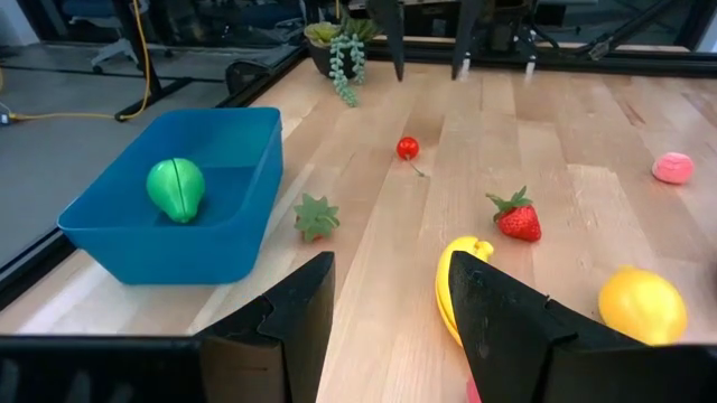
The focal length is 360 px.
- required jaw opening for the green pepper at pixel (175, 186): 5.2 cm
- measured distance the green pepper at pixel (175, 186) to the leafy green sprig at pixel (342, 50): 35.9 cm
- the leafy green sprig at pixel (342, 50) camera distance: 56.4 cm
